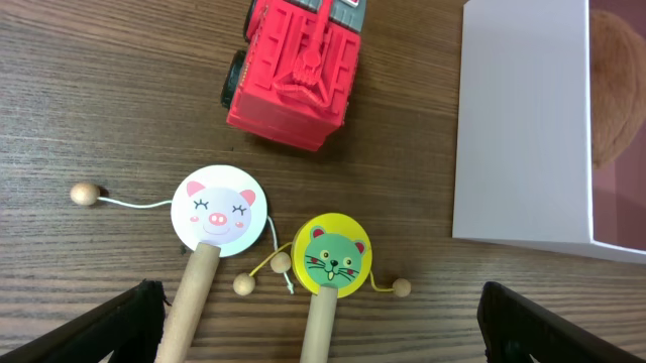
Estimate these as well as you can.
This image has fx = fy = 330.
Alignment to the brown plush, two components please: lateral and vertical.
Right by 6.6 in and up by 2.3 in.
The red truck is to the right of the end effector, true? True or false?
False.
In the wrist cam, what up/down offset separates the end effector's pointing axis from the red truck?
Up by 2.0 in.
